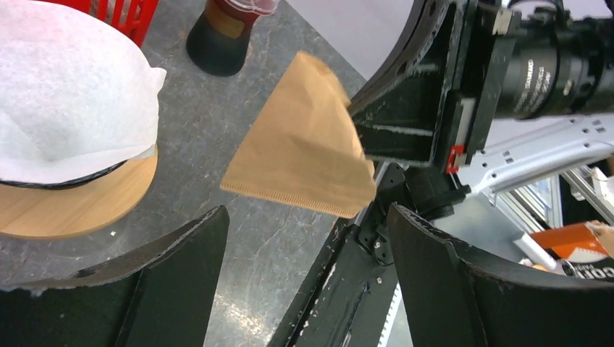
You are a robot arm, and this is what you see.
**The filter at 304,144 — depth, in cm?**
18.6 centimeters

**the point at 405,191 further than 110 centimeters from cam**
no

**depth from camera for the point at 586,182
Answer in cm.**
109.1 centimeters

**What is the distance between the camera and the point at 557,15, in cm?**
17.3 centimeters

